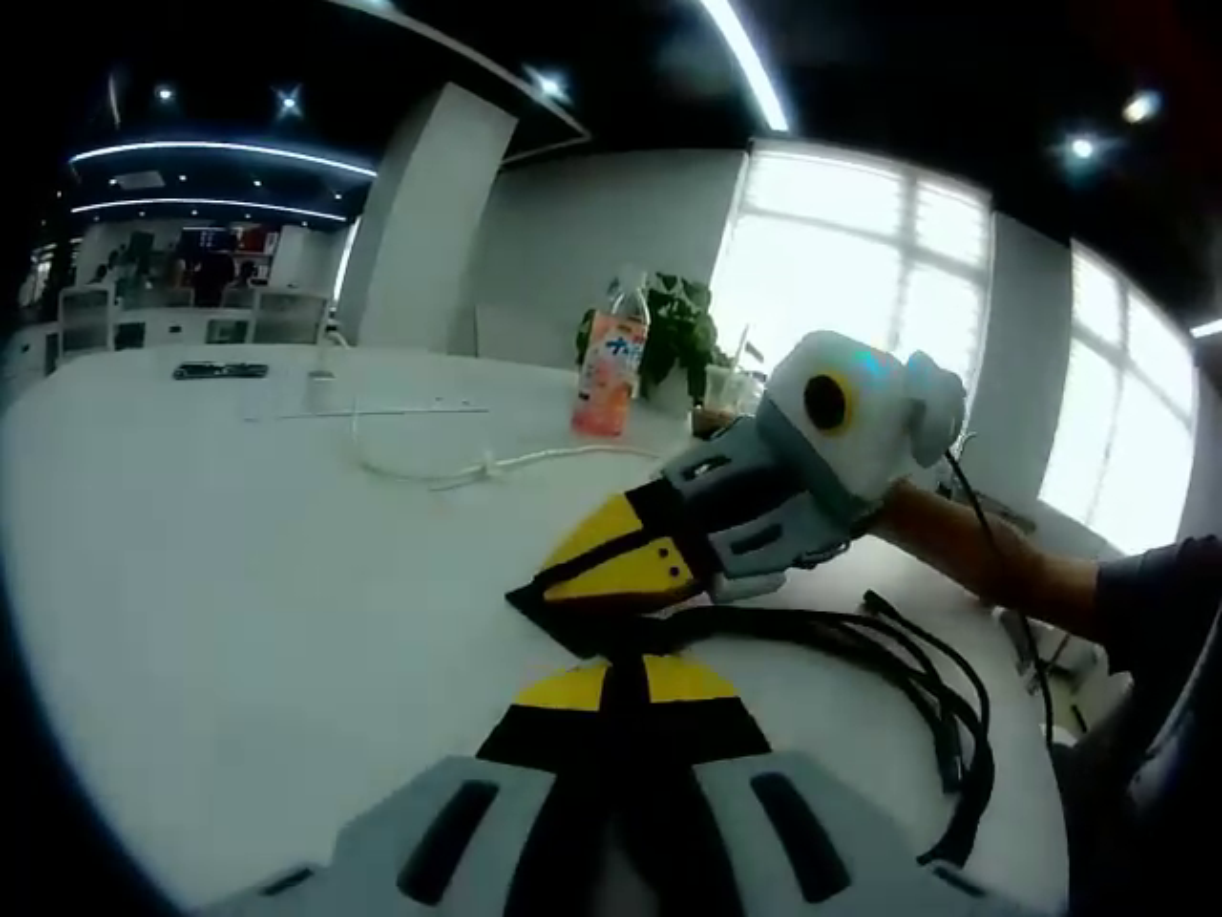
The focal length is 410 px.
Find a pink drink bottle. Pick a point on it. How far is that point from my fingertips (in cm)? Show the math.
Where the fingertips would meet: pixel (615, 621), depth ≈ 12.4 cm
Pink drink bottle: pixel (611, 375), depth ≈ 43.6 cm
Forward = object depth - fingertip depth = 43.6 - 12.4 = 31.2 cm
Right of the fingertips ≈ -1.0 cm
Down from the fingertips ≈ -14.9 cm
Distance = √(forward² + right² + down²) = √(31.2² + (-1.0)² + (-14.9)²) = 34.6 cm
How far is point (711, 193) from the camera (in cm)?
225.9
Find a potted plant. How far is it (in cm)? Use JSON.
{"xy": [680, 339], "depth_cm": 78.9}
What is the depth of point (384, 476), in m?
0.220
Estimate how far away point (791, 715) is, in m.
0.120
